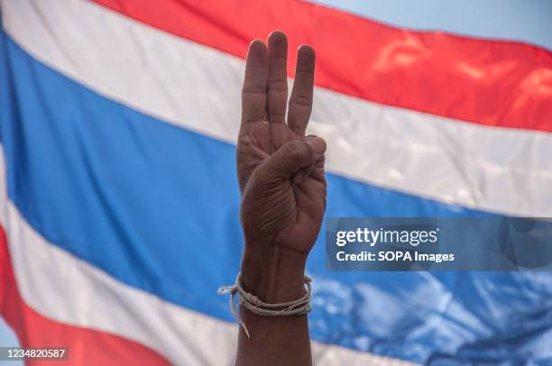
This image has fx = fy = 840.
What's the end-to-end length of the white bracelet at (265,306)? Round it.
0.08 m
